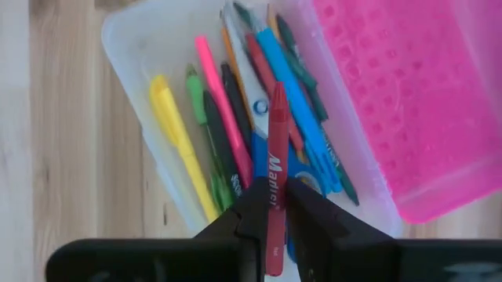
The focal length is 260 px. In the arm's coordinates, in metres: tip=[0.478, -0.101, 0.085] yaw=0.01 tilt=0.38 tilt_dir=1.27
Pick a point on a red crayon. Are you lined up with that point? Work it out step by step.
Red crayon: pixel (279, 113)
Where the gripper would land: (254, 169)
Gap right in the image ≈ -0.002 m
Gap up in the image ≈ 0.029 m
Image right, in the arm's axes = (cos(yaw), sin(yaw)) = (cos(0.01), sin(0.01)) = (1.000, 0.010)
Image up, in the arm's axes = (-sin(yaw), cos(yaw)) = (-0.010, 1.000)
Move = gap right × image right + gap up × image up = -0.002 × (1.000, 0.010) + 0.029 × (-0.010, 1.000) = (-0.002, 0.029) m
New position = tip + move = (0.478, -0.101) + (-0.002, 0.029) = (0.476, -0.072) m
Distance to move = √((-0.002)² + 0.029²) = 0.029 m
Lined up (within 0.02 m)? 0.029 ≥ 0.02, so no
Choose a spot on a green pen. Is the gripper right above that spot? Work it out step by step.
Green pen: pixel (220, 190)
Where the gripper would land: (254, 169)
Gap right in the image ≈ -0.023 m
Gap up in the image ≈ -0.017 m
Image right, in the arm's axes = (cos(yaw), sin(yaw)) = (cos(0.01), sin(0.01)) = (1.000, 0.010)
Image up, in the arm's axes = (-sin(yaw), cos(yaw)) = (-0.010, 1.000)
Move = gap right × image right + gap up × image up = -0.023 × (1.000, 0.010) + (-0.017) × (-0.010, 1.000) = (-0.023, -0.017) m
New position = tip + move = (0.478, -0.101) + (-0.023, -0.017) = (0.455, -0.118) m
Distance to move = √((-0.023)² + (-0.017)²) = 0.029 m
Lined up (within 0.02 m)? 0.029 ≥ 0.02, so no
